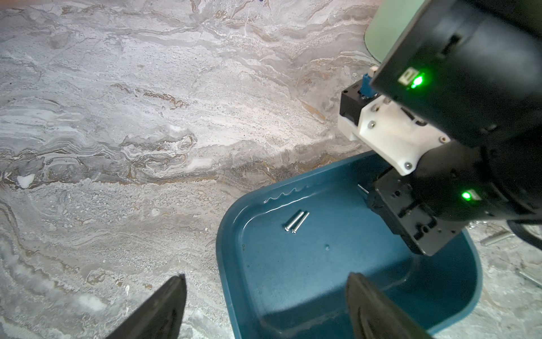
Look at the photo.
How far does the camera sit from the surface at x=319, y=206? about 0.252 m
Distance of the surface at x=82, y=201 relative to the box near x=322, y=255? about 0.314 m
